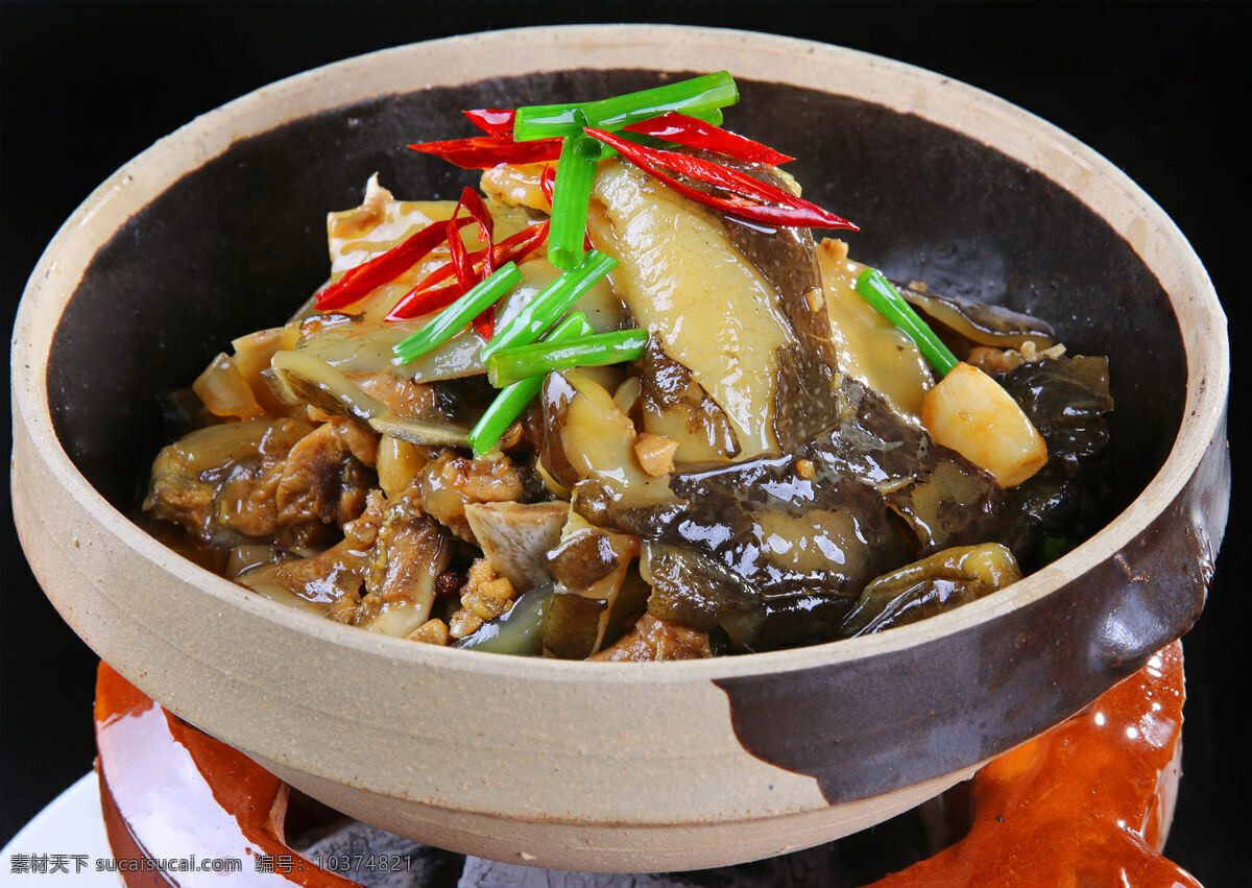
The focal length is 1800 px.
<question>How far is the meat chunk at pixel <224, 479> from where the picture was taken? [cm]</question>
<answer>39.2</answer>
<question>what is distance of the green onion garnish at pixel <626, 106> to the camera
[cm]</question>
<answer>36.2</answer>
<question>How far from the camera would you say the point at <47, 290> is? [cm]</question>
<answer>38.0</answer>
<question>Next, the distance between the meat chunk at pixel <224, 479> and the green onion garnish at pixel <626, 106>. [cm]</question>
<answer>12.0</answer>
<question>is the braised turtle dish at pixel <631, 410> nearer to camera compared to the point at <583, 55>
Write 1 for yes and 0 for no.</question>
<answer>1</answer>
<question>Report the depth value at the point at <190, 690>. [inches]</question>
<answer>12.7</answer>
